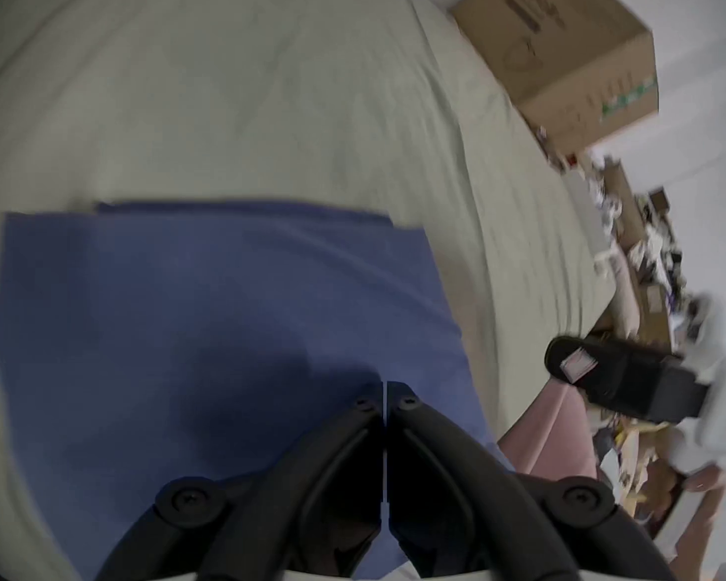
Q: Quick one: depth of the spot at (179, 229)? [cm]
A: 11.2 centimeters
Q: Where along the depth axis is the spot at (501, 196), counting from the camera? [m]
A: 0.311 meters
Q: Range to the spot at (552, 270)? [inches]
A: 14.0 inches
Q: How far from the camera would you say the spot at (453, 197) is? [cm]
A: 24.3 centimeters
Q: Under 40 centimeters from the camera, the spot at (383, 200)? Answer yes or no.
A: yes
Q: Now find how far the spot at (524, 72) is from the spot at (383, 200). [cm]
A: 77.8 centimeters
